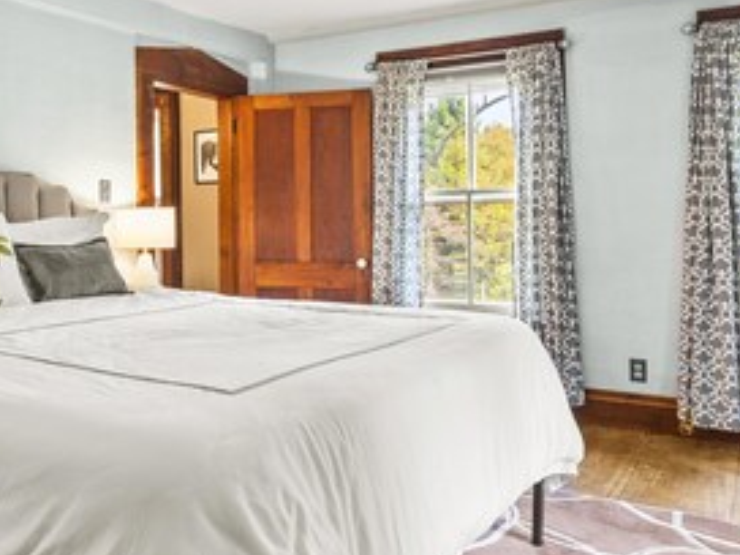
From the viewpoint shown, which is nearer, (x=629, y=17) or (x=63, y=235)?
(x=63, y=235)

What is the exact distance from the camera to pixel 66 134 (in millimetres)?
4111

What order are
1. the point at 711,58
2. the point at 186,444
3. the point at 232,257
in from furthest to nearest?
1. the point at 232,257
2. the point at 711,58
3. the point at 186,444

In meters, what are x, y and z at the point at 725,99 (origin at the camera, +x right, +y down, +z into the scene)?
(1.76, -0.94, 4.70)

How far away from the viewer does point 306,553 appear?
4.67 ft

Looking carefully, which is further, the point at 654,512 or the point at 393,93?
the point at 393,93

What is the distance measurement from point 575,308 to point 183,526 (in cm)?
412

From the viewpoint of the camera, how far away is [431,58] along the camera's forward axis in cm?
531

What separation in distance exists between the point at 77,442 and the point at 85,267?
217 cm

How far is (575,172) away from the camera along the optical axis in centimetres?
512

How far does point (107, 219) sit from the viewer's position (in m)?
4.22

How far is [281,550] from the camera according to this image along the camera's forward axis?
4.39 ft

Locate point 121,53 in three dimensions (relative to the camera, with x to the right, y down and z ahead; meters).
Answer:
(-1.47, -1.33, 4.48)

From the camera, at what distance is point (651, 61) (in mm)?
4925

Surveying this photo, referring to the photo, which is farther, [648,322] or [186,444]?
[648,322]

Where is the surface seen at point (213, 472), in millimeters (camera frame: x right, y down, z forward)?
(-263, 322, 1313)

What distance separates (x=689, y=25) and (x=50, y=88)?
3.47 meters

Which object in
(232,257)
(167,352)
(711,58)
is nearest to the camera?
(167,352)

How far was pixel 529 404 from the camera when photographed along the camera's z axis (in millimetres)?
2755

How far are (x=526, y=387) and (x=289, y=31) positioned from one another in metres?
3.69

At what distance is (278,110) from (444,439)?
379 cm

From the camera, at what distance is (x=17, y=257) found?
322cm

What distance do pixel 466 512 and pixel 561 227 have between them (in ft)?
10.2
